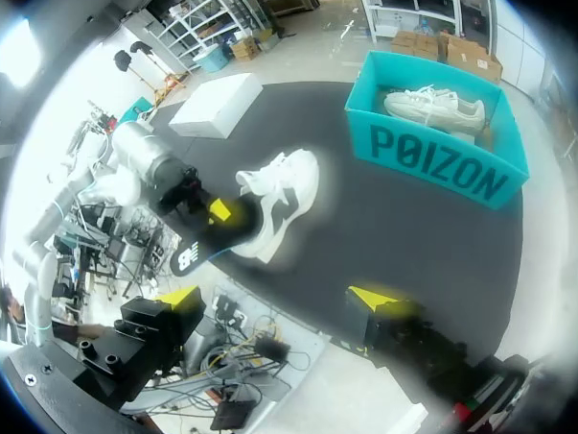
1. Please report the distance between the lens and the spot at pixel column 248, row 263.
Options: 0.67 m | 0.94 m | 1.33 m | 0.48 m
0.48 m
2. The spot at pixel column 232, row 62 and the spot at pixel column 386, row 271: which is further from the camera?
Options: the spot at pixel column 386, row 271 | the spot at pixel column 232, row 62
the spot at pixel column 232, row 62
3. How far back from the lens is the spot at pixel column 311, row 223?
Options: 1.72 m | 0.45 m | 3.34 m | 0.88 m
0.45 m
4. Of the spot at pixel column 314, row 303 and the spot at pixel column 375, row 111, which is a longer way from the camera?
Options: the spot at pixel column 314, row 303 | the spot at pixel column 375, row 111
the spot at pixel column 375, row 111
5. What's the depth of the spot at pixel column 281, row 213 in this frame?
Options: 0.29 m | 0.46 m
0.46 m
